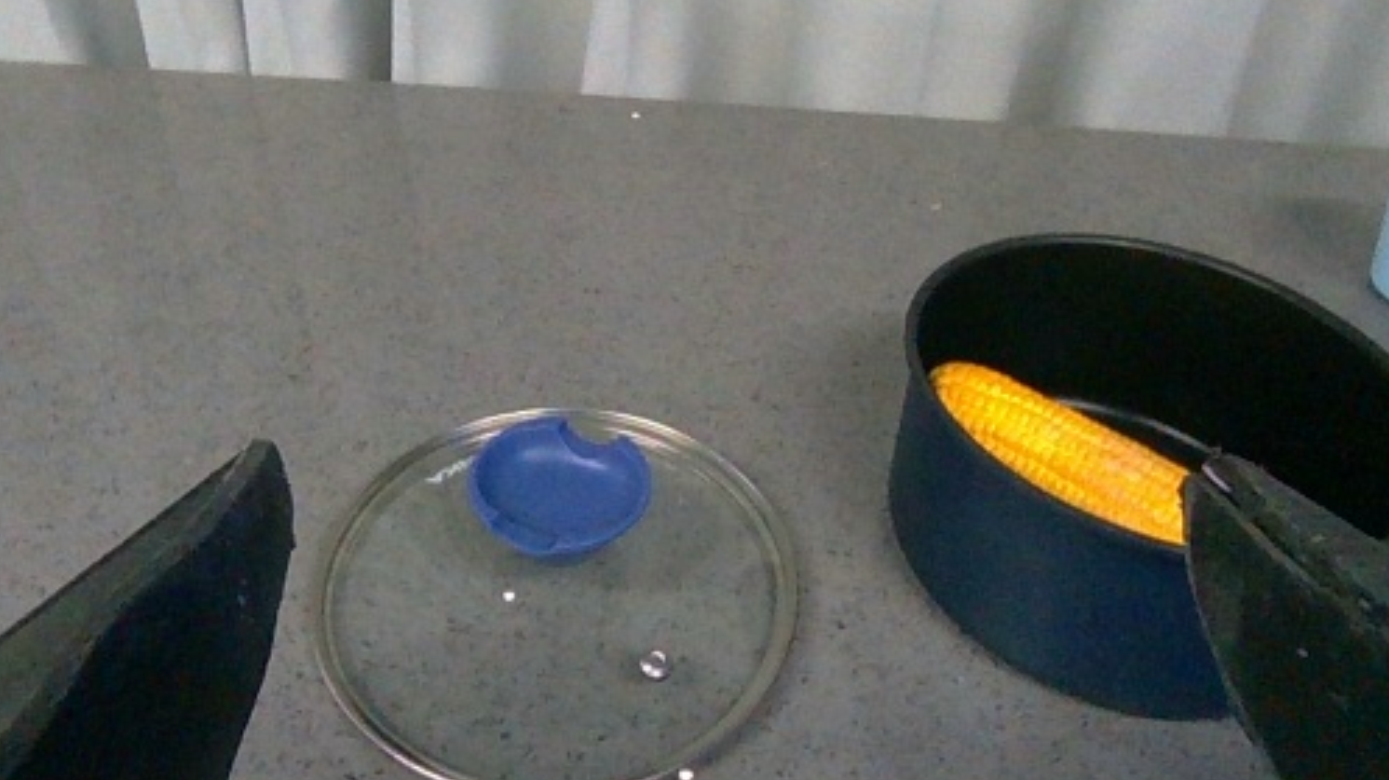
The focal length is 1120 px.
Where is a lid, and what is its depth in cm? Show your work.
Position in the image: (574, 658)
Edge pixels: (317, 606), (795, 606)
Span in the image = 795 − 317 = 478 px
Real span ≈ 16.5 cm
Depth = focal length × real span / span in the image = 1120 × 16.5 / 478 = 38.7 cm
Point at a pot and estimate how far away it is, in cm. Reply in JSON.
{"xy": [1189, 350], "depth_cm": 44.5}
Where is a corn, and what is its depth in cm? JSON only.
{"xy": [1068, 454], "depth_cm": 38.4}
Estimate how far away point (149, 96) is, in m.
0.746
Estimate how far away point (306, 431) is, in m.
0.463
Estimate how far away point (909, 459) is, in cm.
39.7
